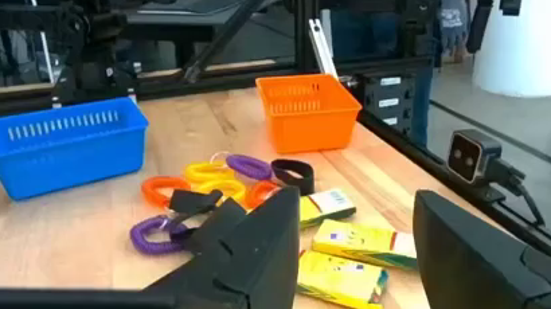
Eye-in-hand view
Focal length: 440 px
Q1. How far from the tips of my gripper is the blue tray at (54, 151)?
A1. 43.8 cm

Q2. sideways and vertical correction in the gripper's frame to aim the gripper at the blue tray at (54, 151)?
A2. left 27.9 cm / down 11.7 cm

